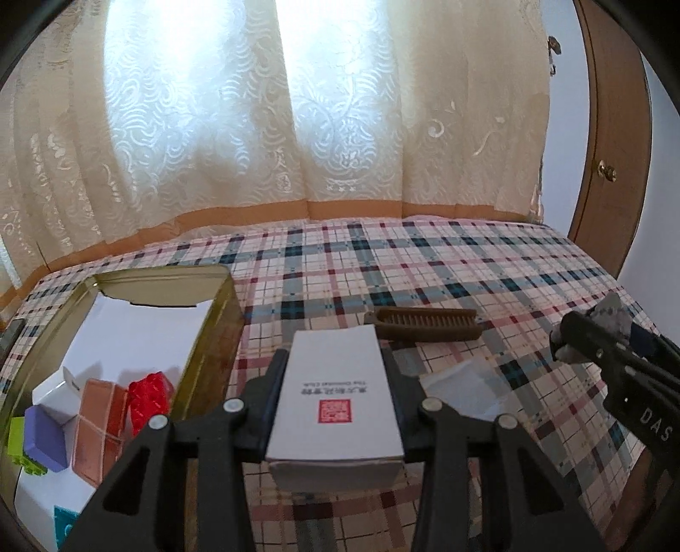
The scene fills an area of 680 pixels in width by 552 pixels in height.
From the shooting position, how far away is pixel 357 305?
0.234 m

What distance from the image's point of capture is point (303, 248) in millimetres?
320

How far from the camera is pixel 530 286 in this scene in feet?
0.828

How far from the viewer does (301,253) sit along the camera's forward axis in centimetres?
31.1

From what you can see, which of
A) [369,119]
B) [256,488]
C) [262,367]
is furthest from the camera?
[369,119]

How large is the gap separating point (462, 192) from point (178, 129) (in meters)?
0.462

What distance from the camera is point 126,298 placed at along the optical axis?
0.218 m

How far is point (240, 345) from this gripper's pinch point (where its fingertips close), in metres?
0.100

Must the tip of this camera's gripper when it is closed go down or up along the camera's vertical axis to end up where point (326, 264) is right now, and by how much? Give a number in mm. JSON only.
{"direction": "up", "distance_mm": 64}

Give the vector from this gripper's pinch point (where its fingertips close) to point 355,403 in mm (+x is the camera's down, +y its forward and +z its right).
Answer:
(3, -48, 8)

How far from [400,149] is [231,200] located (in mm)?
257

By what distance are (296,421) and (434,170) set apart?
398 mm

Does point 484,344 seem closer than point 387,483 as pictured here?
No

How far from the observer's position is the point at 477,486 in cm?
10.1

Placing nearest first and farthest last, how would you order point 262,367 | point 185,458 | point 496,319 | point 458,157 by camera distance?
1. point 185,458
2. point 262,367
3. point 496,319
4. point 458,157

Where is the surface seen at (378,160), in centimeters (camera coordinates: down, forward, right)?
(-18.4, 33.0, 6.5)

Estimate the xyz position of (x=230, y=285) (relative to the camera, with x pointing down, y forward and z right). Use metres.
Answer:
(-0.004, 0.188, -0.078)

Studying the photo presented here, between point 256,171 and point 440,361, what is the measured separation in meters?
0.319

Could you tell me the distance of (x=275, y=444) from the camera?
0.067 m

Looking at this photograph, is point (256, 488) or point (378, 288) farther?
point (378, 288)

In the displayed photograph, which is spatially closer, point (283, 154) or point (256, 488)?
point (256, 488)

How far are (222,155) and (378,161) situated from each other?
0.221 metres

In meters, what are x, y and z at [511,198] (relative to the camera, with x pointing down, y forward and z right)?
(-0.178, 0.391, 0.345)

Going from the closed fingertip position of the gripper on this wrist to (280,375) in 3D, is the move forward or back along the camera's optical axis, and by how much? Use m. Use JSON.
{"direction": "back", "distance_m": 0.034}

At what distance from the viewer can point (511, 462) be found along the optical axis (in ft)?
0.151

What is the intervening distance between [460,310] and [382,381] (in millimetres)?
143

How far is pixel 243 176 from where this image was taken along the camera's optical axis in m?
0.324
